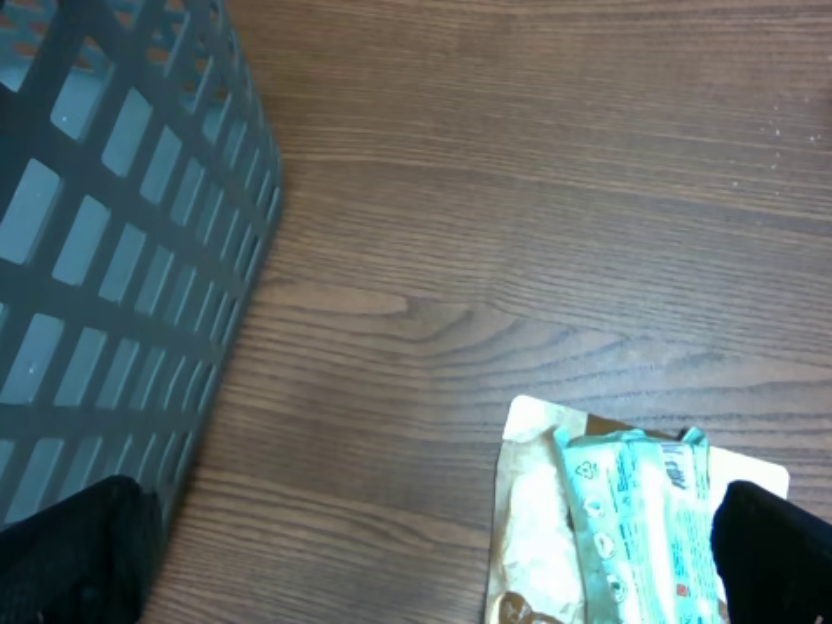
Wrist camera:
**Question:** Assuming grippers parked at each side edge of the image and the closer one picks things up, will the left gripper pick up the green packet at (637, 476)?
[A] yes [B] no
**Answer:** B

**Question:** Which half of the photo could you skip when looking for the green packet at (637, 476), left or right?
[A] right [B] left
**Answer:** B

